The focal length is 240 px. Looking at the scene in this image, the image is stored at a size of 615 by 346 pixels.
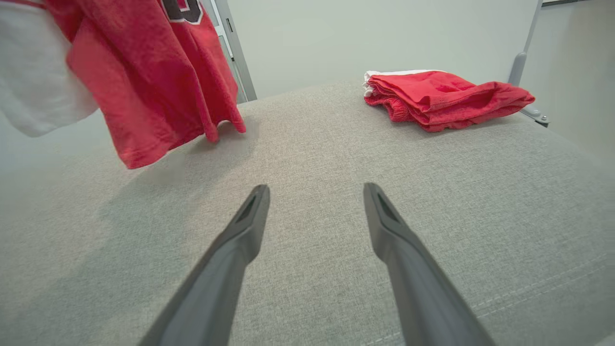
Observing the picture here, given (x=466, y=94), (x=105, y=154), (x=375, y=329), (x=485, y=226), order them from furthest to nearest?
(x=105, y=154), (x=466, y=94), (x=485, y=226), (x=375, y=329)

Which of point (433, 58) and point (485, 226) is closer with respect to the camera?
point (485, 226)

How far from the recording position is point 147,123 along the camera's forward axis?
0.846ft

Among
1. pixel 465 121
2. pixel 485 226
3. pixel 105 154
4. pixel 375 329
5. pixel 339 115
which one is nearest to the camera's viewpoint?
pixel 375 329

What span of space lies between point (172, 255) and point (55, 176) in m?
0.339

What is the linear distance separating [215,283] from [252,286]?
14.5cm

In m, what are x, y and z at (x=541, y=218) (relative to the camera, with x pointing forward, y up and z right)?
(0.200, -0.041, 0.207)

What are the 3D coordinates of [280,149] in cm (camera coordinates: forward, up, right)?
(31.3, 2.9, -3.4)

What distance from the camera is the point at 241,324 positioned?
0.175m

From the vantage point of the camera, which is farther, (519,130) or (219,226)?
(519,130)

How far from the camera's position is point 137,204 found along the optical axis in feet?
0.895

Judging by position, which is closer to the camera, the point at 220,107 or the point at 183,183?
the point at 183,183

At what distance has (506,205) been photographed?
211mm

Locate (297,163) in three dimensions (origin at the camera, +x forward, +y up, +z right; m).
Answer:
(0.286, 0.011, -0.011)

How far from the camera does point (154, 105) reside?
10.50 inches

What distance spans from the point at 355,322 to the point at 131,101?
29.3 centimetres

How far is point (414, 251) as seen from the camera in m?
0.072

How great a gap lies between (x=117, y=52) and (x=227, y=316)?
0.278 metres

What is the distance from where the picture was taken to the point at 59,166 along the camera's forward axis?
0.401 meters

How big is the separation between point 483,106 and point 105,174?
1.715 feet

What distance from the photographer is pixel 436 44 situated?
2.542ft

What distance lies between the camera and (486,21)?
2.450 feet

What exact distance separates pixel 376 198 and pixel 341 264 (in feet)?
0.397
